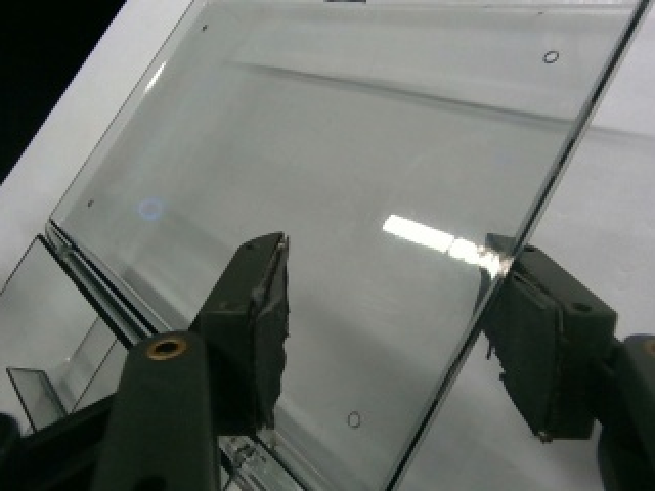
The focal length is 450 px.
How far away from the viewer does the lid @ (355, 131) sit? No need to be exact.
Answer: about 17cm
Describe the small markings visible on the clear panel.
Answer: The panel has a few small ring-shaped outlines on it.
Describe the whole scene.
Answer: A large, clear, glossy panel, which looks like the lid of a transparent case, stretches across the view above a pale surface. Two dark gripper jaws reach in from the lower part of the photo, and a bright light reflects off the panel. The upper left corner is black.
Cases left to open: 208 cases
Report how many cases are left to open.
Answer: 208 cases
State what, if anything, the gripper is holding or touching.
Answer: The gripper's jaws are open around the edge of a clear panel, but it isn't clear that they are gripping it.
